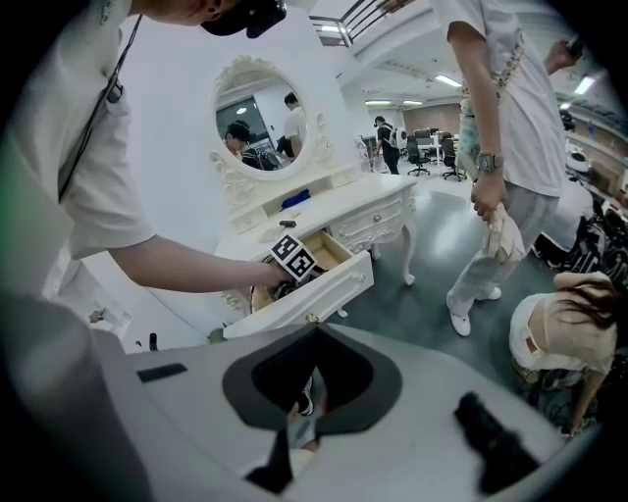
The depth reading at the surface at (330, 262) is 52.4 cm.
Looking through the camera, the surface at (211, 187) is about 63.8 cm away.
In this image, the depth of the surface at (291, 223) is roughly 51.2 cm.
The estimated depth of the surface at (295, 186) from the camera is 69.2 cm.
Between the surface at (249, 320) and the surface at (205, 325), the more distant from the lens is the surface at (205, 325).
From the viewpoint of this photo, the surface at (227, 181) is 64.4 cm away.
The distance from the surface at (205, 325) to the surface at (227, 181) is 116.4 cm.
